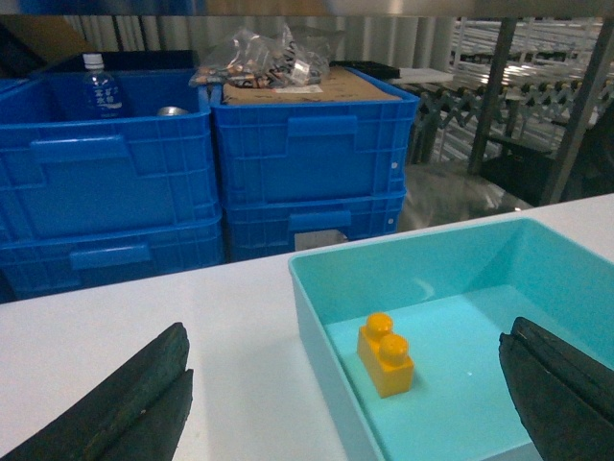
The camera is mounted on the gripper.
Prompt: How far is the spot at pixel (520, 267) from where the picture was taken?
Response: 0.499 m.

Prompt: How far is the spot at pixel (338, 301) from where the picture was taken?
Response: 0.439 m.

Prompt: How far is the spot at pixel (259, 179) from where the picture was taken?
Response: 0.608 m.

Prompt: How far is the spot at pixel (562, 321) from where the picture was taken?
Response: 0.451 m.

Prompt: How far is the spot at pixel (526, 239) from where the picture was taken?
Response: 0.484 m.

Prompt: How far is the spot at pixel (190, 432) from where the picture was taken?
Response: 0.341 m.

